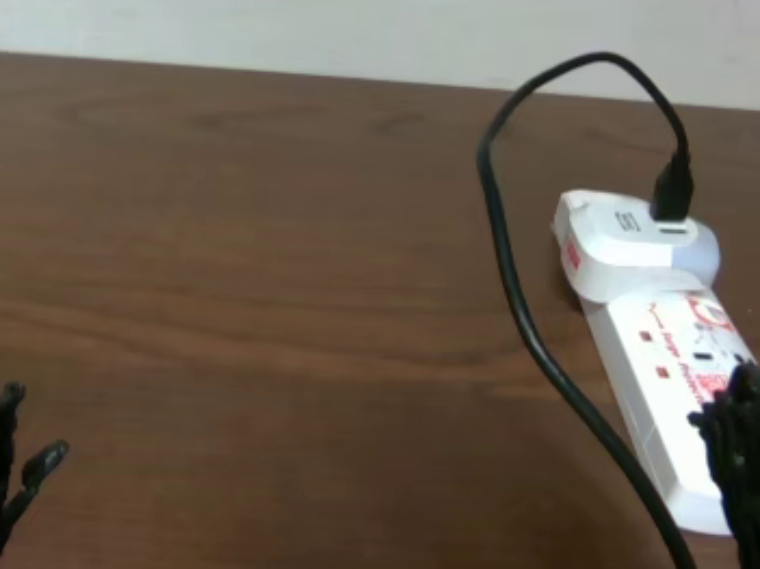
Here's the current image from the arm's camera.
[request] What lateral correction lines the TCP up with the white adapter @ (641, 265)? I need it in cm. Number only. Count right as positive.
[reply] +13.6
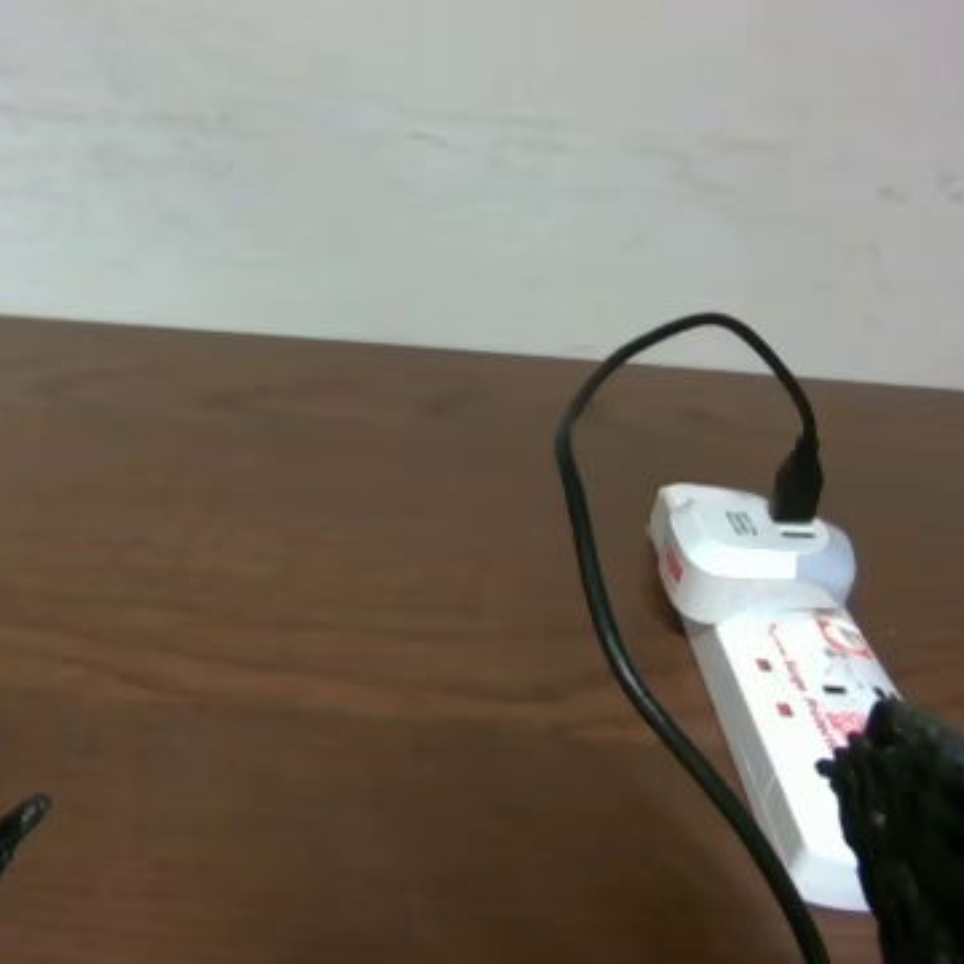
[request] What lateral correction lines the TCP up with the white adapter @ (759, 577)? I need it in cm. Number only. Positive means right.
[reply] +13.6
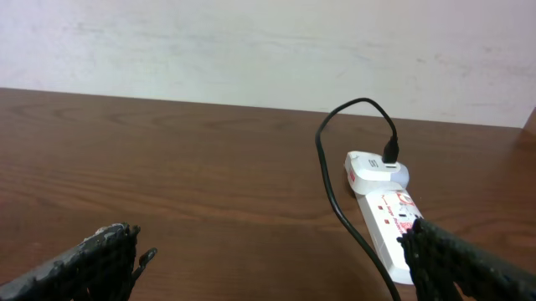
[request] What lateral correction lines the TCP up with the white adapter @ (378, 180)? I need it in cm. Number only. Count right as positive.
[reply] +13.6
